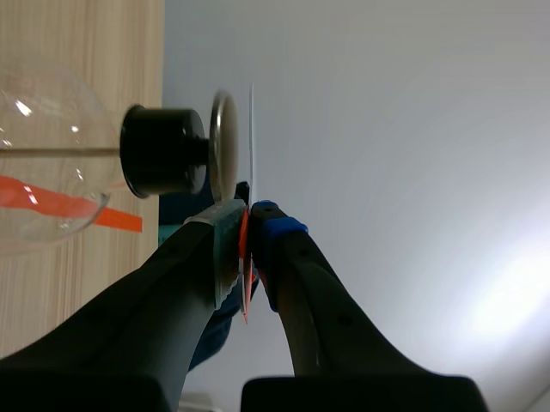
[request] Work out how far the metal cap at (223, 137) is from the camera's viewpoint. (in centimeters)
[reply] 12.6 centimeters
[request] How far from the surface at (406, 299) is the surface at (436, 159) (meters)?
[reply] 0.644 meters
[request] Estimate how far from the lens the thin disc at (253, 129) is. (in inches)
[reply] 39.4 inches
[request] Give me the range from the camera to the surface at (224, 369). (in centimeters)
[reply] 166.8 centimeters
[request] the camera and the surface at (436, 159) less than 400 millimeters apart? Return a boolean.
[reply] false
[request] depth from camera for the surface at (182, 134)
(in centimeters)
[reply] 12.7 centimeters
